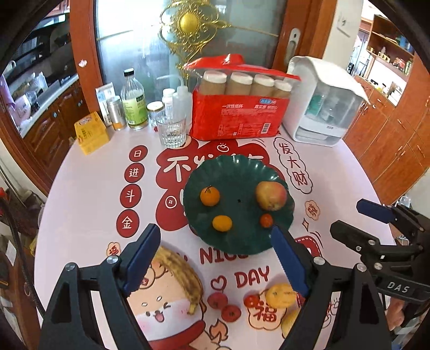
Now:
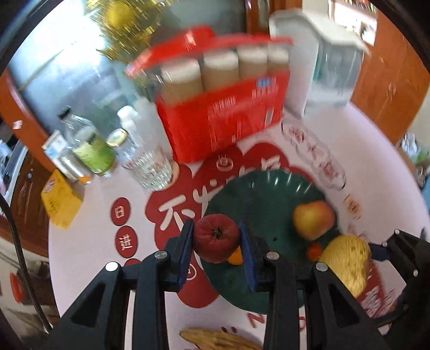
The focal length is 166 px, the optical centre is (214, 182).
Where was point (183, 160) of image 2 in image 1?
[195, 136]
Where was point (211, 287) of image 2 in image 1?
[183, 218]
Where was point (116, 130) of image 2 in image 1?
[157, 102]
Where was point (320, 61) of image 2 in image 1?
[317, 97]
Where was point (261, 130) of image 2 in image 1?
[258, 135]
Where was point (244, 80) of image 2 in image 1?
[252, 95]
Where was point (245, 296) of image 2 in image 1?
[204, 229]
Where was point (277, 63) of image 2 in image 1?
[281, 90]
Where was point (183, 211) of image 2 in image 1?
[183, 165]
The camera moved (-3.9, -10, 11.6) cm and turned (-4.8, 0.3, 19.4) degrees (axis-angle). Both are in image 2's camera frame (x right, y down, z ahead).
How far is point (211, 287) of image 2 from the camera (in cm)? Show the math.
In image 1: (183, 218)
Lens distortion: too large to triangulate
Depth ≈ 22.1 cm
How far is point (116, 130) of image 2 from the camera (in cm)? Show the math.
In image 1: (157, 102)
Lens distortion: too large to triangulate
Depth ≈ 33.5 cm
